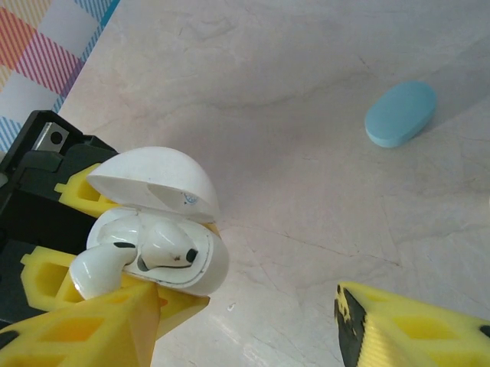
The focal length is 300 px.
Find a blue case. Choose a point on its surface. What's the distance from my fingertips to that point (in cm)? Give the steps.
Where the fingertips would meet: pixel (246, 297), depth ≈ 9.3 cm
Blue case: pixel (400, 113), depth ≈ 24.8 cm
Ahead = object depth − fingertip depth = 24.8 − 9.3 = 15.5 cm
Right of the fingertips ≈ 13.1 cm
Down from the fingertips ≈ -9.4 cm
Distance = √(ahead² + right² + down²) = √(15.5² + 13.1² + (-9.4)²) = 22.4 cm
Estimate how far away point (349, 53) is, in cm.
31.4
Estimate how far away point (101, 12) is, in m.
0.624
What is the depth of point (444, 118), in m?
0.254
